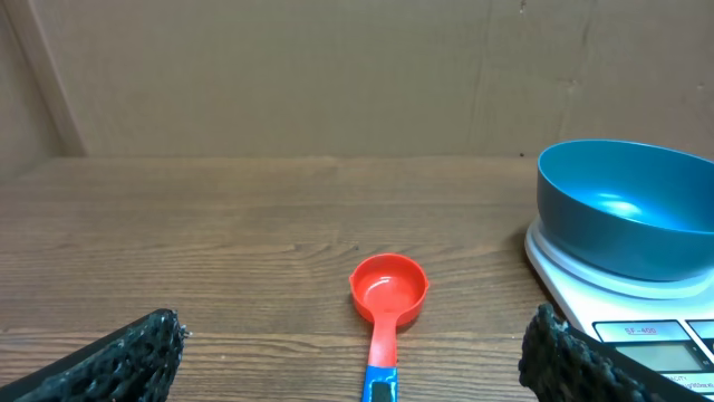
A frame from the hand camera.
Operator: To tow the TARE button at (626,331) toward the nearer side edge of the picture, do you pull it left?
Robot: no
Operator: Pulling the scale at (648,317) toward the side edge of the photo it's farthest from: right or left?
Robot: left
